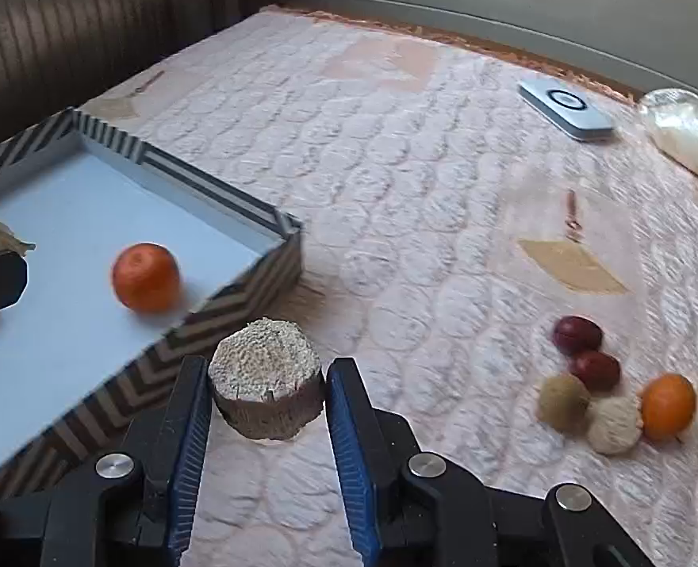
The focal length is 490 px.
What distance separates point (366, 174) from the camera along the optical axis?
325 millimetres

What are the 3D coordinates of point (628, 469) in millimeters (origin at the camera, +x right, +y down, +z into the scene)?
(134, 87, 190)

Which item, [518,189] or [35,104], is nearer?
[518,189]

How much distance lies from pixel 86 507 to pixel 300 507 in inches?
4.88

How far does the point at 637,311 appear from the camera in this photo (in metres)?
0.26

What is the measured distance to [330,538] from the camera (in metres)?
0.17

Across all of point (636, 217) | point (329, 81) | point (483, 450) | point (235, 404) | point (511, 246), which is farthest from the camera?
point (329, 81)

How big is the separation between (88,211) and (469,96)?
1.127ft

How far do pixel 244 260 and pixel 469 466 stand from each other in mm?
155

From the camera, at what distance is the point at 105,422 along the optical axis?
0.17 meters

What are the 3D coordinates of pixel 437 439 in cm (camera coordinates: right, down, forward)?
(3.9, 6.6, 19.9)

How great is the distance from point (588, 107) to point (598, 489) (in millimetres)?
358

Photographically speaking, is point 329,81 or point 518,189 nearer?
point 518,189

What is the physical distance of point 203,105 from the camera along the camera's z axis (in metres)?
0.38

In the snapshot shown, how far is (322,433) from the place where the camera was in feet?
0.65

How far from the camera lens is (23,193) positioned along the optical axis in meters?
0.28

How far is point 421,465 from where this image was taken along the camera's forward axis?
0.270 feet

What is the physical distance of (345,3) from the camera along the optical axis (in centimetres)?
73.0

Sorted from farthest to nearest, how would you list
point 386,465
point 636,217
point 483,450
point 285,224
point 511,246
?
1. point 636,217
2. point 511,246
3. point 285,224
4. point 483,450
5. point 386,465

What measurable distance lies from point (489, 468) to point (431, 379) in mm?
50

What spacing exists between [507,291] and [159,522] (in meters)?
0.23

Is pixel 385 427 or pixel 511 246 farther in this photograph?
pixel 511 246

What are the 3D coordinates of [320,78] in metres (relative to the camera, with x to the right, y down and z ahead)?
(-0.023, -0.192, 0.433)
